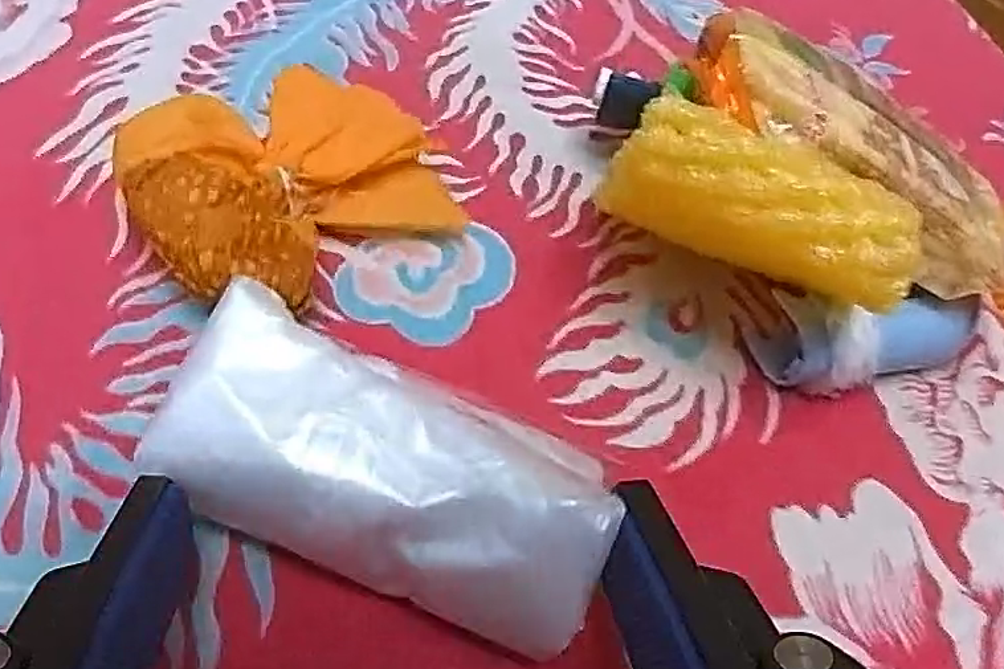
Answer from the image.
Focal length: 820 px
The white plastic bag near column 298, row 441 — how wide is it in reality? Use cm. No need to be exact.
3 centimeters
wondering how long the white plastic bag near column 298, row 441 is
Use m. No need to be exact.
0.07 meters
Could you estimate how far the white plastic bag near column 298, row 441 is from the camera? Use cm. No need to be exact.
12 centimeters
